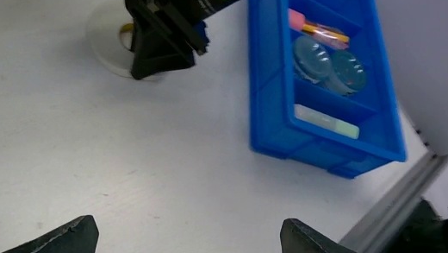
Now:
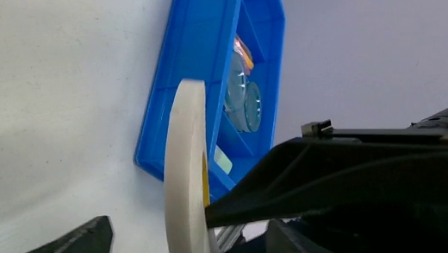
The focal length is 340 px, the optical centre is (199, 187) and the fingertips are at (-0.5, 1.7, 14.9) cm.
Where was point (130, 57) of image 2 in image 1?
[224, 82]
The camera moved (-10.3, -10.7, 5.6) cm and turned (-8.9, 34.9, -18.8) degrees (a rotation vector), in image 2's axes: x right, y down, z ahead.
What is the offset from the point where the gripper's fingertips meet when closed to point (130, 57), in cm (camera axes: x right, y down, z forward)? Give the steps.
In image 1: (224, 82)
Lens distortion: small
Corrected for the turn = (224, 82) rotated by (8.9, -34.9, 18.8) degrees = (49, -19)
Shift in x = 49 - 130 = -81 px
Pixels from centre = 49 - 199 = -150 px
Depth = (focal length × move right - pixels from centre × move ahead) / shift = (340 × (-10.3) - (-150) × 5.6) / (-81) = (-3502 - (-840)) / (-81) = -2662 / (-81) = 32.9 cm
Right of the camera = (x - centre x) × depth / focal length = (130 - 199) × 32.9 / 340 = -6.7 cm
Down from the camera = (y - centre y) × depth / focal length = (57 - 187) × 32.9 / 340 = -12.6 cm
Offset = (right, down, depth) - fingertips = (-6.7, -12.6, 32.9) - (-0.5, 1.7, 14.9) = (-6.2, -14.3, 18.0) cm
Is that point where the fingertips would close? no
